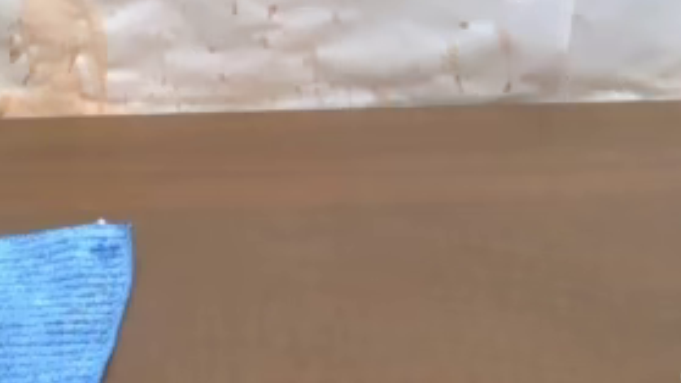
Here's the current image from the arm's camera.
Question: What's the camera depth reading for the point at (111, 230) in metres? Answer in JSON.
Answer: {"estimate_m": 0.443}

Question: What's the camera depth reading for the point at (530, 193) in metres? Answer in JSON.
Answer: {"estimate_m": 0.522}

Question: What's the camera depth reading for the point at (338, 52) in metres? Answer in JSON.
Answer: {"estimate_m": 0.614}

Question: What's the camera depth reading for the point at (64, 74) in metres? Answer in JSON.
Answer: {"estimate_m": 0.588}

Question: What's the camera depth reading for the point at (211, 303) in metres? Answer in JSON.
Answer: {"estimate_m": 0.403}

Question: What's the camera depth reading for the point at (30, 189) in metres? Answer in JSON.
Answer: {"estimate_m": 0.497}

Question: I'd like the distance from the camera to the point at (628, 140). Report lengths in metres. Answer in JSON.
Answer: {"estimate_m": 0.598}

